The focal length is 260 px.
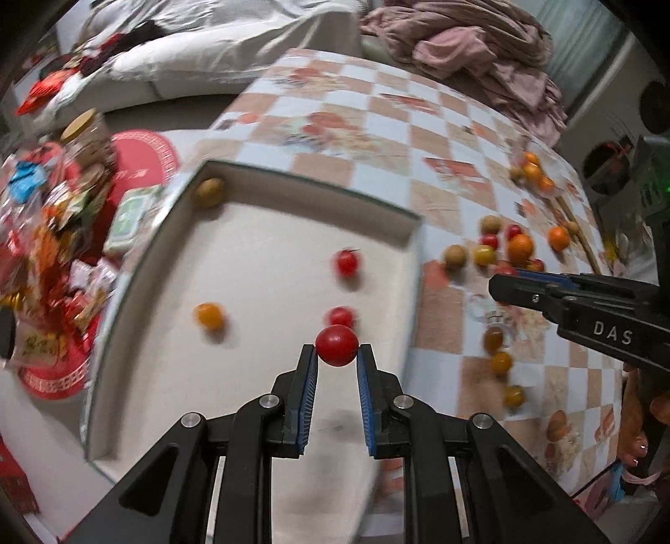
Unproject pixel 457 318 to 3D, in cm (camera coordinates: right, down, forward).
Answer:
(11.2, 3.1, 22.1)

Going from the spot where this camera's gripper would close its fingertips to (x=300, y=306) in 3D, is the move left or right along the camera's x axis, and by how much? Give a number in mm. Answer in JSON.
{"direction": "left", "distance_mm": 28}

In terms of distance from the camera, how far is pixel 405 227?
223 millimetres

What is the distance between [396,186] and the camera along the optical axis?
10.43 inches

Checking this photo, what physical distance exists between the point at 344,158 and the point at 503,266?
0.220m

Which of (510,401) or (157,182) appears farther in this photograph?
(157,182)

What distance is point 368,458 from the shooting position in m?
0.160

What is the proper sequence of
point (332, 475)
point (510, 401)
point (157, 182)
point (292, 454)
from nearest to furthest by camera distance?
point (292, 454) → point (332, 475) → point (510, 401) → point (157, 182)

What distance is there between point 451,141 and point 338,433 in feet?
1.325

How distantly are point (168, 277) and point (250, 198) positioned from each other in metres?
0.106

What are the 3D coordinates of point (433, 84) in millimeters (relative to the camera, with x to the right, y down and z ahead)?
(202, -424, 394)

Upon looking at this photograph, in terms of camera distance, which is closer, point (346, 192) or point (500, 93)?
point (346, 192)

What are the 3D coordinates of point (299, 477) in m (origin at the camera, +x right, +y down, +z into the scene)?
(-0.027, 0.137, 0.146)

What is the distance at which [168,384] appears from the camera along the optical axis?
154mm

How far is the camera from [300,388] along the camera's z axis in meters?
0.083

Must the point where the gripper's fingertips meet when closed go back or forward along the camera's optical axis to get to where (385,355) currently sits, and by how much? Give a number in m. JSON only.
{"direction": "forward", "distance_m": 0.062}

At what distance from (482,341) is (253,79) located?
1.145 metres

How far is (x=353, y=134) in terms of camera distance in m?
0.288

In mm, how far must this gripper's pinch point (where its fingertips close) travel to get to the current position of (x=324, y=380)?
58

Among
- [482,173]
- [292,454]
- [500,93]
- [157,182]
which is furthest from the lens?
[500,93]

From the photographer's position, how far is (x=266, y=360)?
0.175 metres

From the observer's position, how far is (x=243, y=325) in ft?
0.597

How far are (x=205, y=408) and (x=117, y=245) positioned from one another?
1.177 ft

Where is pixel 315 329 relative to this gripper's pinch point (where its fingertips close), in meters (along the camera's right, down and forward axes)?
(-0.017, -0.002, 0.061)

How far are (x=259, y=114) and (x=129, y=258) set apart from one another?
9.59 inches

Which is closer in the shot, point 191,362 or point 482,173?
point 191,362

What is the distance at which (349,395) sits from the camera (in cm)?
17.6
